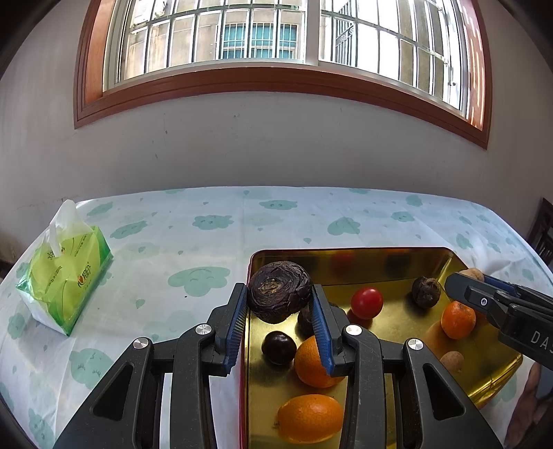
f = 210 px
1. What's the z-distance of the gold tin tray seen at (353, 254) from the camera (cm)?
19.4 cm
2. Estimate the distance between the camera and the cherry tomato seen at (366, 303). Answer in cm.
16.7 cm
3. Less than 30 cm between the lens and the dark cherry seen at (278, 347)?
Yep
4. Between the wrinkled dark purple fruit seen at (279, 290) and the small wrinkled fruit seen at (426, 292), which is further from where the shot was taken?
The small wrinkled fruit
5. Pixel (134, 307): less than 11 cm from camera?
Nope
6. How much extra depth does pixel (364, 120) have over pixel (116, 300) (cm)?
31.0 cm
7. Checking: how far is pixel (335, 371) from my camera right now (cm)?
6.5 cm
